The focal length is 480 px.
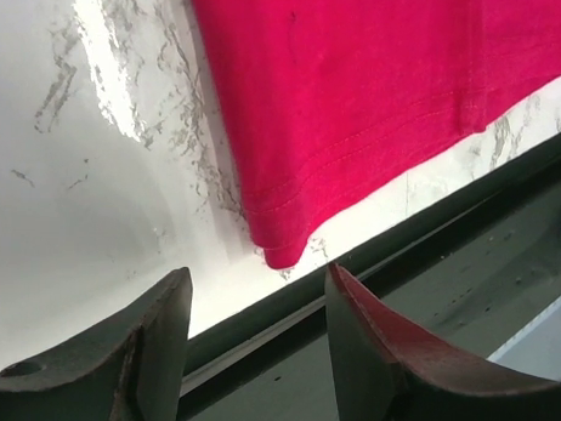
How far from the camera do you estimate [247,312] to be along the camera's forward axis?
0.192m

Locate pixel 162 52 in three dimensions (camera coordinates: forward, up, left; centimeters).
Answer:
(13.2, 4.4, 3.3)

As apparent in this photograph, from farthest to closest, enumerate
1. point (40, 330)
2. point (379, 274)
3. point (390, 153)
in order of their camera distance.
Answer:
point (379, 274) → point (390, 153) → point (40, 330)

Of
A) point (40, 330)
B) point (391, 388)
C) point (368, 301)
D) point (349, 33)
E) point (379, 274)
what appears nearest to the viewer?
point (391, 388)

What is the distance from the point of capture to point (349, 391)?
0.353 ft

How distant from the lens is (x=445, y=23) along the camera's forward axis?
0.190 meters

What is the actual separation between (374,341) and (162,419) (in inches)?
2.02

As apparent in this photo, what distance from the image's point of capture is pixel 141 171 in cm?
14.1

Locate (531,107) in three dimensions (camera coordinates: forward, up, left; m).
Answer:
(0.264, 0.056, -0.136)

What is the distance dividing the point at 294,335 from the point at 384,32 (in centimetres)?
13.3

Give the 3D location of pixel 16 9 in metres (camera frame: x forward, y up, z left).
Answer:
(0.108, 0.047, 0.061)

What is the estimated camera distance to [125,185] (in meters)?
0.139

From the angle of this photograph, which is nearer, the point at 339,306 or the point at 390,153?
the point at 339,306

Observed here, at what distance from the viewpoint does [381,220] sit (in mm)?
219

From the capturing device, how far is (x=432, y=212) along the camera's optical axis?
25.7 cm

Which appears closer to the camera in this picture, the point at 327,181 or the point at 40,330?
the point at 40,330

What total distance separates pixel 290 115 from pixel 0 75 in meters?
0.084

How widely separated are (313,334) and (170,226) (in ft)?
0.325

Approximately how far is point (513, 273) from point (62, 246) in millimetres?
287

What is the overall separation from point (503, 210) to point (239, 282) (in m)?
0.191

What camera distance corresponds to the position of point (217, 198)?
16.1 centimetres

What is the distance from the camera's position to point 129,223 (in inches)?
5.68

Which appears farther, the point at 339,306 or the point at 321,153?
the point at 321,153
